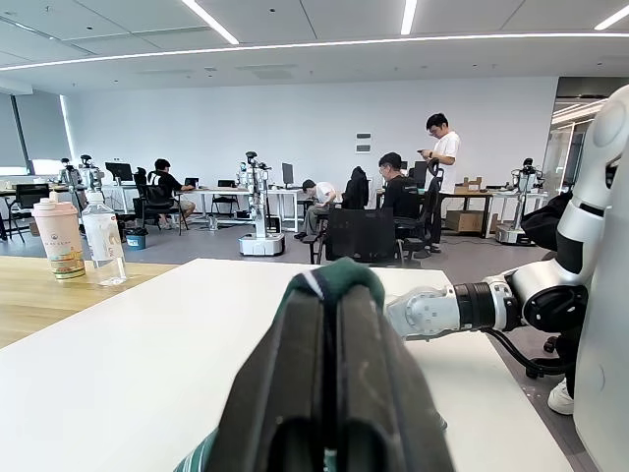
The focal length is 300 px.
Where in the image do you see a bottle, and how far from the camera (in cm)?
[102,244], 63.9 cm

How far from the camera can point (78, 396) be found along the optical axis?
1.076ft

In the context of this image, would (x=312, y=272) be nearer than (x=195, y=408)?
Yes

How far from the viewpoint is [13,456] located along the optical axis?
25.3 cm

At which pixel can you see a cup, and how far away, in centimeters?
(60,236), 67.5 centimeters

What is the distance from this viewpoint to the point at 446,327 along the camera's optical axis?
0.357 m

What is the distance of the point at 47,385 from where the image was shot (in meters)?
0.342

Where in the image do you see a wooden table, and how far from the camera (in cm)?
[39, 305], 55.7 cm

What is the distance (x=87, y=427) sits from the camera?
290 mm

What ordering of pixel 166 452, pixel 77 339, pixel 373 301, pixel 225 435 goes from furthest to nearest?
pixel 77 339 > pixel 166 452 > pixel 373 301 > pixel 225 435

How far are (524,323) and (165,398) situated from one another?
0.411 m

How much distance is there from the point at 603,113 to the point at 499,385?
0.972 feet

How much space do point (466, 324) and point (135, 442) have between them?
0.364m

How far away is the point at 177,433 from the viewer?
287 mm

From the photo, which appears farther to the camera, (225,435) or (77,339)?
(77,339)

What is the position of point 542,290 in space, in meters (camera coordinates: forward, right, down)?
(0.315, 0.232, 0.036)

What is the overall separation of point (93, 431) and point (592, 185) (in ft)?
1.738

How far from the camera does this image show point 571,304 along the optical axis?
301mm

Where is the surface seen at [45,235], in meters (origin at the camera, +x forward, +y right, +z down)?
(0.666, -0.620, -0.046)

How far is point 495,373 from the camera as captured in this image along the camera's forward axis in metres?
0.365
